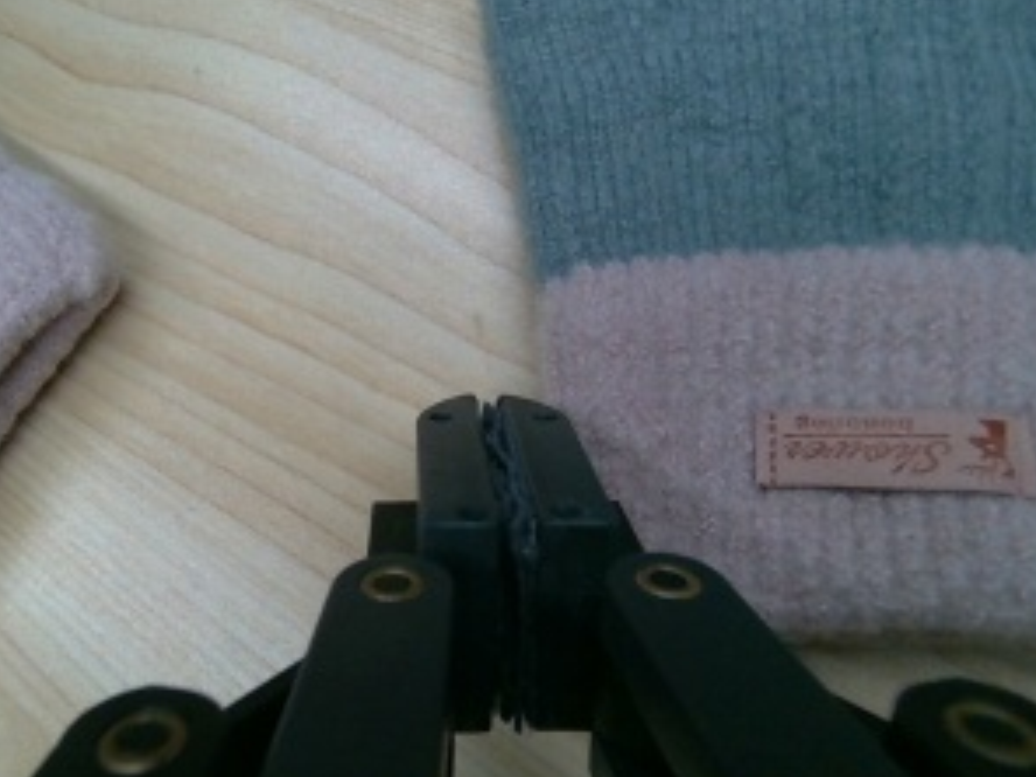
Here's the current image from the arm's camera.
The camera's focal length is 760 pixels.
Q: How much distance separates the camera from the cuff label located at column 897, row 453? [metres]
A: The camera is 0.105 m from the cuff label located at column 897, row 453.
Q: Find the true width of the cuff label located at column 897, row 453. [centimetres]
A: It measures about 1.0 cm.
